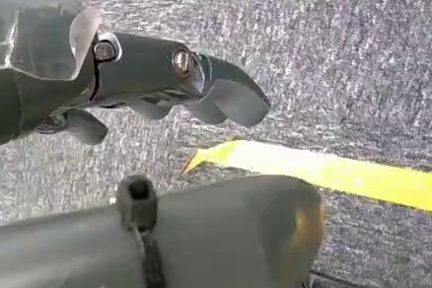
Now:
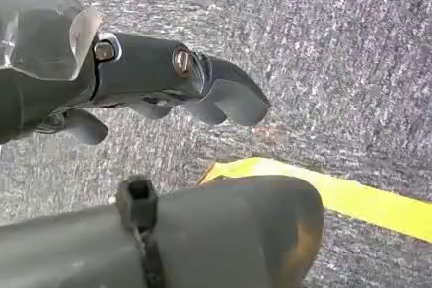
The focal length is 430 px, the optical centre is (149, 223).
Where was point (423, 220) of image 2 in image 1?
[400, 185]
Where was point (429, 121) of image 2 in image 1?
[397, 90]
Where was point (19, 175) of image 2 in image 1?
[8, 181]
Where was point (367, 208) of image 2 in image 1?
[346, 179]
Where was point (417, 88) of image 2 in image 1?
[384, 59]
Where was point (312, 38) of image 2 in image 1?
[282, 22]
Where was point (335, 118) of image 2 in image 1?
[310, 96]
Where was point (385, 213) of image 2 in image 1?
[363, 182]
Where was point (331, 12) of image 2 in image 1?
out of view
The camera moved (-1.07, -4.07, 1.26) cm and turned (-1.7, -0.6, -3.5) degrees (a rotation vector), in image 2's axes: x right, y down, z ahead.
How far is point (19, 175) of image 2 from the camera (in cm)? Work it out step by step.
Match in image 1: (8, 181)
Lens distortion: small
Corrected for the turn = (8, 181) rotated by (1.7, 0.6, 3.5) degrees = (16, 160)
Shift in y = 160 - 175 = -15 px
Pixels from centre = 160 - 223 = -63 px
Depth = (focal length * move down - pixels from centre * move ahead) / shift = (430 * (-4.07) - (-63) * 1.26) / (-15) = (-1750.1 - (-79.38)) / (-15) = -1670.72 / (-15) = 111.4 cm
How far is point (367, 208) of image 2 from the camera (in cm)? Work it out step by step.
Match in image 1: (346, 179)
Lens distortion: small
Corrected for the turn = (346, 179) rotated by (1.7, 0.6, 3.5) degrees = (355, 178)
Shift in y = 178 - 208 = -30 px
Pixels from centre = 178 - 223 = -45 px
Depth = (focal length * move down - pixels from centre * move ahead) / shift = (430 * (-4.07) - (-45) * 1.26) / (-30) = (-1750.1 - (-56.7)) / (-30) = -1693.4 / (-30) = 56.4 cm
